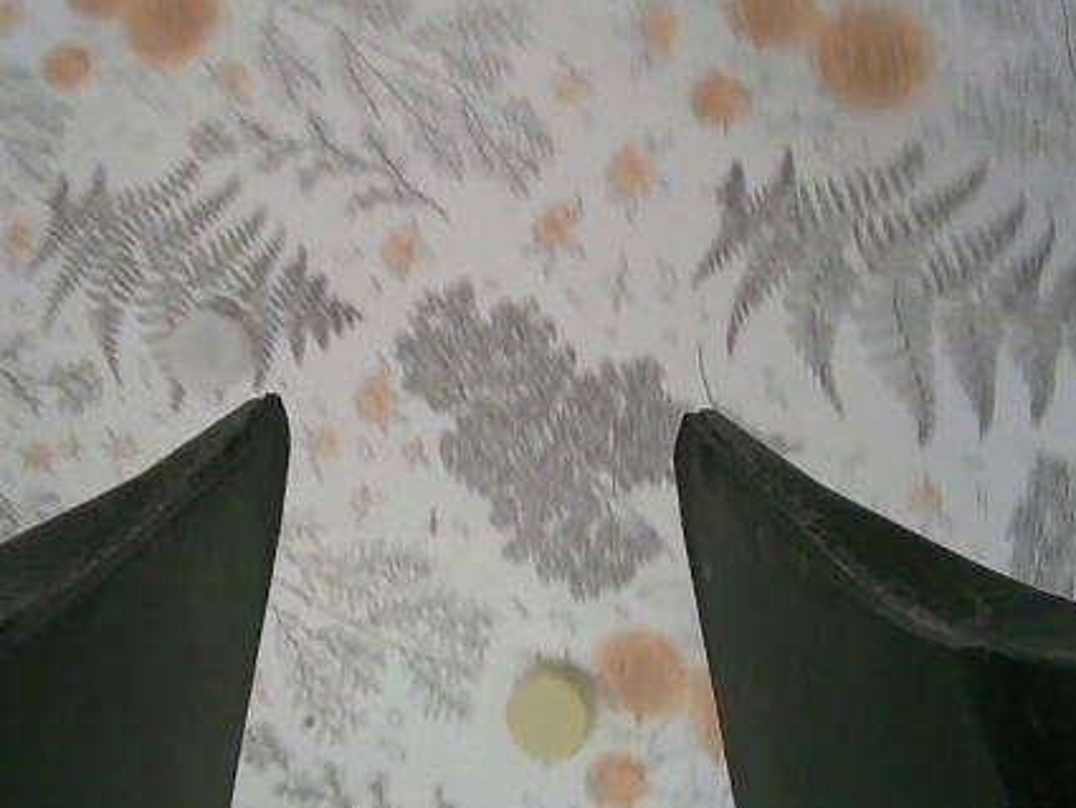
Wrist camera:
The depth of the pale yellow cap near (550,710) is 0.361 meters.
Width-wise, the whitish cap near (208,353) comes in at 0.037 meters.
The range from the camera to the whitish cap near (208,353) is 0.412 meters.
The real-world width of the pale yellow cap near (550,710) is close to 0.031 meters.
